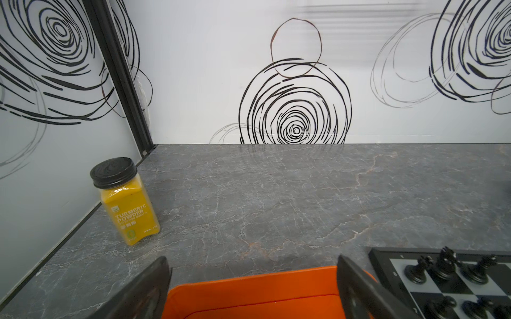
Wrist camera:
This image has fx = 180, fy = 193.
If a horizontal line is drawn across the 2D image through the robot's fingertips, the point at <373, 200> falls above it.
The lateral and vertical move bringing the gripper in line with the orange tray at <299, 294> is 4.7 cm right and 10.6 cm down.
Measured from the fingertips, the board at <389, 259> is 20.4 cm away.
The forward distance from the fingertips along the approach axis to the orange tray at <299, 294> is 4.5 cm.
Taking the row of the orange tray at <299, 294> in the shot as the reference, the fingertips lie above it.
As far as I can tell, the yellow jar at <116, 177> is 19.8 cm from the camera.
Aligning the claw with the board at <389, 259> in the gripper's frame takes 16.0 cm right and 10.1 cm down.
